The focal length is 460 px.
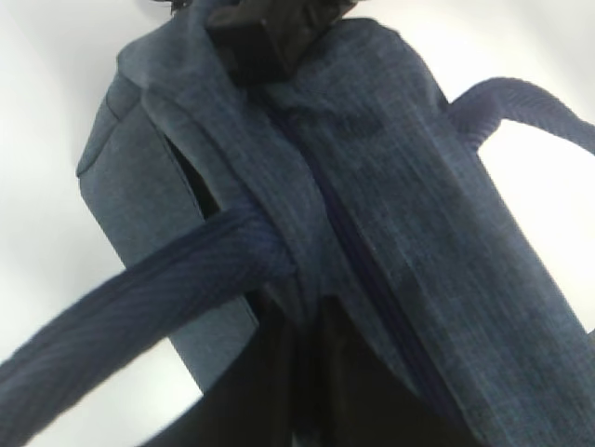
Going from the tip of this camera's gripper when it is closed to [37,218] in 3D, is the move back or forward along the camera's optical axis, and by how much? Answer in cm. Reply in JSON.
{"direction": "forward", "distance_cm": 13.8}

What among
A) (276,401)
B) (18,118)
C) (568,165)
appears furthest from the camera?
(568,165)

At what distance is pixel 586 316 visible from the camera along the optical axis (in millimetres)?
409

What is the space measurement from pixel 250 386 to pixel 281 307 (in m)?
0.03

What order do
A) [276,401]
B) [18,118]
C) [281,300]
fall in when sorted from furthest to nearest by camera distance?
[18,118] > [281,300] > [276,401]

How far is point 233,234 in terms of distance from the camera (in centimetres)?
10.2

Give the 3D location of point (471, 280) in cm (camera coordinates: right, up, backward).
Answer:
(4.4, -1.8, -11.6)

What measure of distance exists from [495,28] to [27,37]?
0.32 m

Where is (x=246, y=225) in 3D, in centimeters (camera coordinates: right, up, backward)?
(-1.1, -0.4, -10.2)

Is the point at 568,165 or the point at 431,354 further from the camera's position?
the point at 568,165

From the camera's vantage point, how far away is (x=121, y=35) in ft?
0.88

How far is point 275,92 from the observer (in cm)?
11.5

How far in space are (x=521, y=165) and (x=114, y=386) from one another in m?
0.34

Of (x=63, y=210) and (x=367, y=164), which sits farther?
(x=63, y=210)

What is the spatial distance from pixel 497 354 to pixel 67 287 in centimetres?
23.5

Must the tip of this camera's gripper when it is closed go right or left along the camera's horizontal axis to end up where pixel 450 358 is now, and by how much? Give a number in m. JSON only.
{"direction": "right", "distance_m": 0.036}

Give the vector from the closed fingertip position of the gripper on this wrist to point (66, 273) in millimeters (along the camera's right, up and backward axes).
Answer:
(-135, -2, -144)

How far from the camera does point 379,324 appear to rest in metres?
0.12

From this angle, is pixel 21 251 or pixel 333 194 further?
pixel 21 251

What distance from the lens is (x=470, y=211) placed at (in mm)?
115

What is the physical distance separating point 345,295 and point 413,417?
5.0cm

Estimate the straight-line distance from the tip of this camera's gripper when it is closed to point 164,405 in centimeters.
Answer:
20.5

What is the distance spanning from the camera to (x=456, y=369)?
0.12 metres

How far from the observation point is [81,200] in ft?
0.87

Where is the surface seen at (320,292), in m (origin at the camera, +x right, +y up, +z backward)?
(0.006, -0.021, -0.113)

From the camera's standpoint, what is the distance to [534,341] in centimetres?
11.7

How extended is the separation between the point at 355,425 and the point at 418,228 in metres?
0.06
